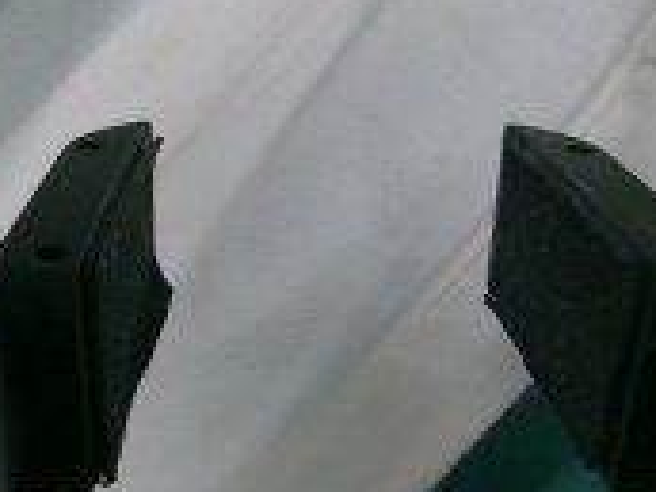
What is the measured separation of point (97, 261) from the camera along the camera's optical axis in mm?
80

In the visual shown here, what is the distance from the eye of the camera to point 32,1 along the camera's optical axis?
203 mm

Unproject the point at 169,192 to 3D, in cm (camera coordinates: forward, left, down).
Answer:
(18.4, 3.6, -1.2)

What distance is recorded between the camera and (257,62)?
0.641 feet

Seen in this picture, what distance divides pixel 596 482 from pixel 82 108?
0.136 metres

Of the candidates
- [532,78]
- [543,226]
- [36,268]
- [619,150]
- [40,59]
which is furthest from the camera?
[40,59]

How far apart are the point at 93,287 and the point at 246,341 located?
0.074m

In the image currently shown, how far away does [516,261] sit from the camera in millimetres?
106

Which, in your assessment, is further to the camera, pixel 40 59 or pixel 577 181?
pixel 40 59

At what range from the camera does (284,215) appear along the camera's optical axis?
15.5cm

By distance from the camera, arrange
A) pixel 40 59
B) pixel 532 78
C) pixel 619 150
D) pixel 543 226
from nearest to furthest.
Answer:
1. pixel 543 226
2. pixel 619 150
3. pixel 532 78
4. pixel 40 59

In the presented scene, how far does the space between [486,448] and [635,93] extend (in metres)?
0.064

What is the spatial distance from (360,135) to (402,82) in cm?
1.3

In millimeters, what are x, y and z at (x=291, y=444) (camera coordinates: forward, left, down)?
(141, 6, 33)

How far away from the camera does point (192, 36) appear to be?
0.198m

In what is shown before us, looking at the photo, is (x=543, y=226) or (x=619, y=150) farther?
(x=619, y=150)

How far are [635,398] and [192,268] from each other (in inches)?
3.95

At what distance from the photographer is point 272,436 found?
0.476 ft

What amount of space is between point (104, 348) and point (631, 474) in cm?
5.4

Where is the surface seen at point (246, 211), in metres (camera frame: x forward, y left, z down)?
(0.157, 0.016, -0.007)

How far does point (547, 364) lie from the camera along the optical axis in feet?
0.321

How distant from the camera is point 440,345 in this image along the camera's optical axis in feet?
0.438

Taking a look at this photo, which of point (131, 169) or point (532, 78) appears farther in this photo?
point (532, 78)
